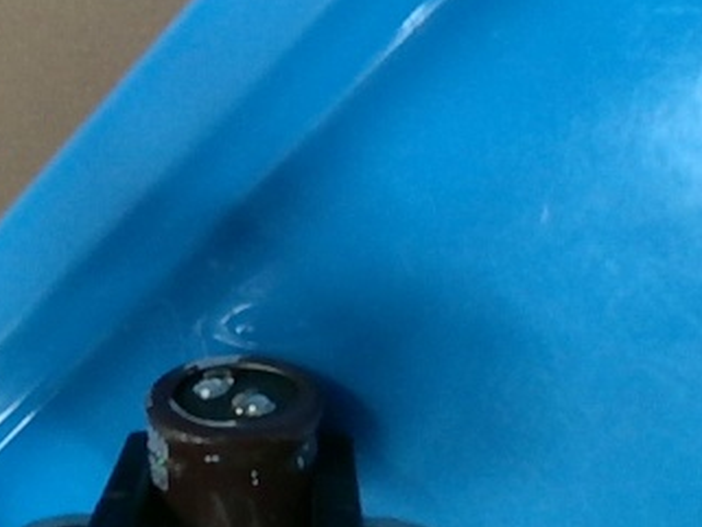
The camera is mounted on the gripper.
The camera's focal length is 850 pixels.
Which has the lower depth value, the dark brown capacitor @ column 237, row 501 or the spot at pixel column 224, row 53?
The spot at pixel column 224, row 53, by the look of it.
